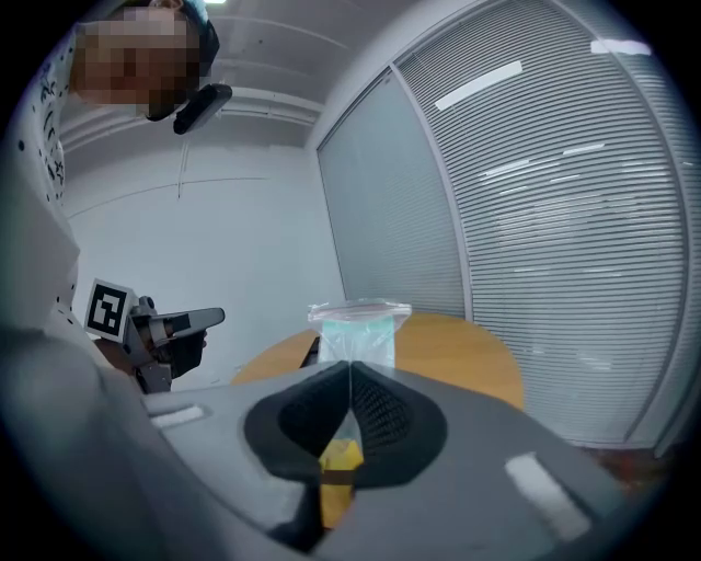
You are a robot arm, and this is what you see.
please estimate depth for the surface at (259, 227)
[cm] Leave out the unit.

137.5

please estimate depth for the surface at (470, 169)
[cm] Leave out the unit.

58.4

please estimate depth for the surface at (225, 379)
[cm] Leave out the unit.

109.9

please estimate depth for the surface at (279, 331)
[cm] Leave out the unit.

139.3

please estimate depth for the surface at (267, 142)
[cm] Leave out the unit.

143.6

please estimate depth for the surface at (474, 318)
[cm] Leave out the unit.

71.4

